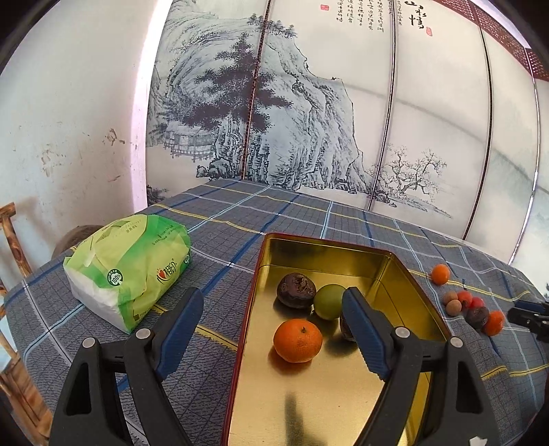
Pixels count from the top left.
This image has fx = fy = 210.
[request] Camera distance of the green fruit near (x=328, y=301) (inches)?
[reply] Around 7.3 in
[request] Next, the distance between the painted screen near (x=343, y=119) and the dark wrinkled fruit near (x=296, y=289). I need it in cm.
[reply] Around 66.0 cm
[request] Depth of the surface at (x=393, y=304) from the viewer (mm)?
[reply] Around 221 mm
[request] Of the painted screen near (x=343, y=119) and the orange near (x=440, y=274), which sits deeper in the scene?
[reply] The painted screen
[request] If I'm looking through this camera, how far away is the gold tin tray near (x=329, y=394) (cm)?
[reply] Around 12.5 cm
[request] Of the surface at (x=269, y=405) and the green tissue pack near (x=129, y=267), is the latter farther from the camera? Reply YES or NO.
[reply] YES
